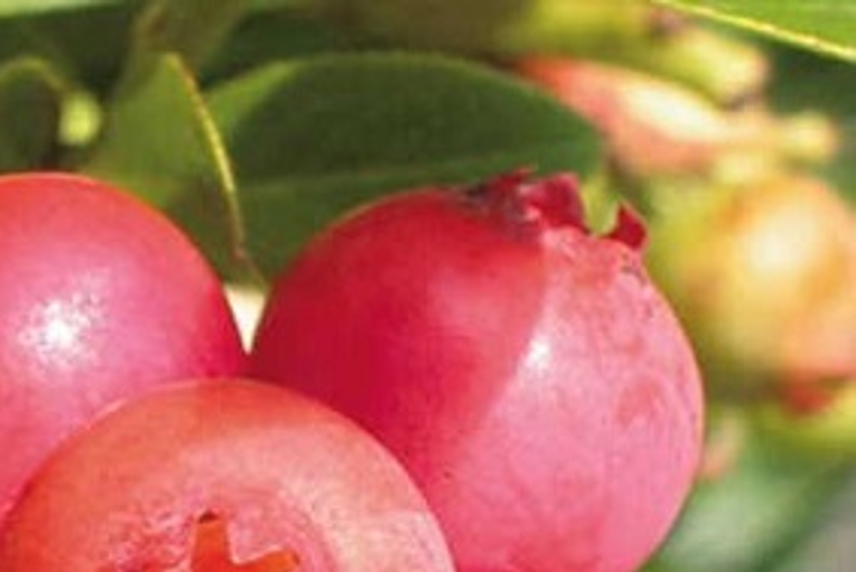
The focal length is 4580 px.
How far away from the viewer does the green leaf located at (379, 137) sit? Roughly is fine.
Approximately 15 centimetres.
